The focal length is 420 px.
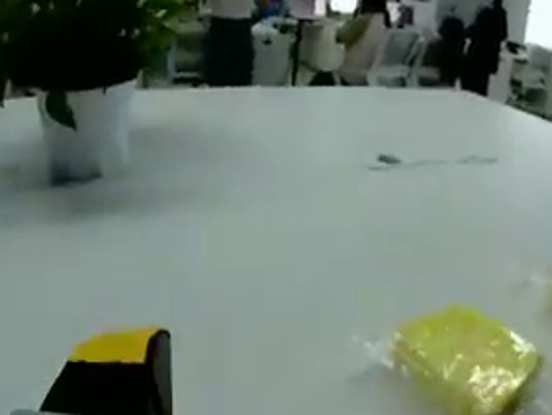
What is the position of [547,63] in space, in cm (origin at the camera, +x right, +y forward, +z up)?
(318.8, 395.8, 170.3)

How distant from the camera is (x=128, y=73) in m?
0.52

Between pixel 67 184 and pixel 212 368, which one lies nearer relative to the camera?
pixel 212 368

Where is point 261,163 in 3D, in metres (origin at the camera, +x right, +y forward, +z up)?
(-0.023, 0.635, 0.066)

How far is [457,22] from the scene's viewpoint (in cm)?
280.6

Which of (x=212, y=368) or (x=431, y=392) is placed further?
(x=212, y=368)

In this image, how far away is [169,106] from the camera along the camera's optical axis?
891mm

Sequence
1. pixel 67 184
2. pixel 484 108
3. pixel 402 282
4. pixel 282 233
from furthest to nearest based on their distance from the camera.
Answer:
pixel 484 108, pixel 67 184, pixel 282 233, pixel 402 282

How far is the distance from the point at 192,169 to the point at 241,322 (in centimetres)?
31.5

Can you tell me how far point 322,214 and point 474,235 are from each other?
0.18 m

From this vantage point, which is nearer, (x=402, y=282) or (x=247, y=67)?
(x=402, y=282)

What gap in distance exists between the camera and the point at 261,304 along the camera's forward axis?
1.159 feet

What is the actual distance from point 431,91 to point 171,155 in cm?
95.0

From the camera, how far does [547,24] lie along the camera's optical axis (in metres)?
4.36

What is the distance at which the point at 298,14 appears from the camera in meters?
3.38

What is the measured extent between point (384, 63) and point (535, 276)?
277.4 centimetres

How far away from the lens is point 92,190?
0.52 m

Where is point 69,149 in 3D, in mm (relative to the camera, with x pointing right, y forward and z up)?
(-292, 520, 65)

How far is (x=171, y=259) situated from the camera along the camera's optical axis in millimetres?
405

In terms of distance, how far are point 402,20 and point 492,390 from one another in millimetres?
4060

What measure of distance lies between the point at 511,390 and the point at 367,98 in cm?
96.7

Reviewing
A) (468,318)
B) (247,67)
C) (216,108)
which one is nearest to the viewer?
(468,318)

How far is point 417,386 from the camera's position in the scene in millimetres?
266
